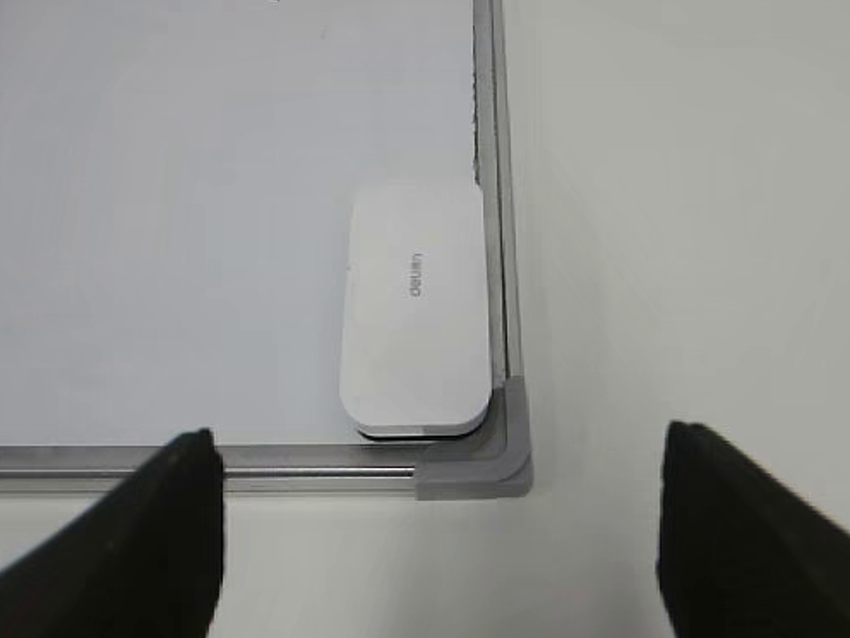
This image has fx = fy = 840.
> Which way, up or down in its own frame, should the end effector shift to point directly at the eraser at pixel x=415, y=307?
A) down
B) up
A
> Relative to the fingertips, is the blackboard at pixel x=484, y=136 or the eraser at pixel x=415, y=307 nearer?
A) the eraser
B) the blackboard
A
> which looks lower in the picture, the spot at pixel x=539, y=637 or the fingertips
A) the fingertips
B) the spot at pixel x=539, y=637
B
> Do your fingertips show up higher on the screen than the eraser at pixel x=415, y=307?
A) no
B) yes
A
